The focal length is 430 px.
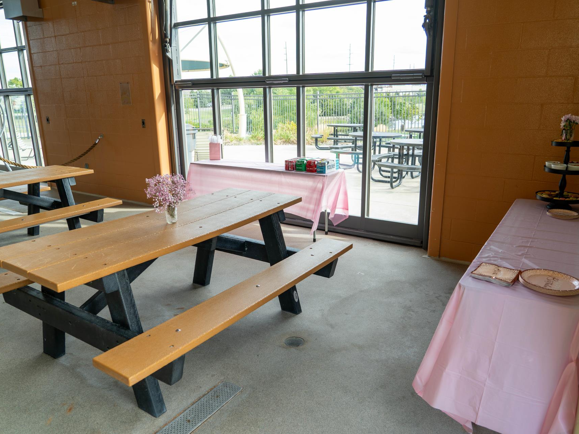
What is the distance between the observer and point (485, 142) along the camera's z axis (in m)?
3.16

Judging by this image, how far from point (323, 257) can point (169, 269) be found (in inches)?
61.5

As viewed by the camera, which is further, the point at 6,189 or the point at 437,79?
the point at 6,189

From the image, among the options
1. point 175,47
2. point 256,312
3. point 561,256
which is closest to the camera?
point 561,256

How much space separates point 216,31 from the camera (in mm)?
4789

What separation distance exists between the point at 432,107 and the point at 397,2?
954mm

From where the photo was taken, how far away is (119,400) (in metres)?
1.97

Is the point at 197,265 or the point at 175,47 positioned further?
the point at 175,47

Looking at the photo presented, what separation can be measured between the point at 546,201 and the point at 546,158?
1.81 feet

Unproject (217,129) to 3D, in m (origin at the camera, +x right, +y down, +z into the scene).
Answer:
(-0.83, -1.01, 5.00)

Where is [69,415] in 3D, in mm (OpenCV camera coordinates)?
(-951, 859, 1885)

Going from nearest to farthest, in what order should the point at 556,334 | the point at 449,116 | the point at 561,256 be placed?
1. the point at 556,334
2. the point at 561,256
3. the point at 449,116

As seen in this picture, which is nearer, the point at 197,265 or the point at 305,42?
the point at 197,265

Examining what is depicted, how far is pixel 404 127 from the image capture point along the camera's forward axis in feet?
12.5

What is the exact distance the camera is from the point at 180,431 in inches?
69.6

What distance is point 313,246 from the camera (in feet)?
8.67

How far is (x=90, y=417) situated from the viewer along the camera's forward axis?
1.87 m

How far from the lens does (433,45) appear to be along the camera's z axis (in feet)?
11.1

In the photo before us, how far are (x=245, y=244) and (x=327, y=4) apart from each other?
2468mm

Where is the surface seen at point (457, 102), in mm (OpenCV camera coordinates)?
(1255, -853, 3197)

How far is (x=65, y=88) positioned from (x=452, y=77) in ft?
17.2

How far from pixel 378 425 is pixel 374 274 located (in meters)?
1.62

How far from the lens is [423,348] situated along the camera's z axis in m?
2.31
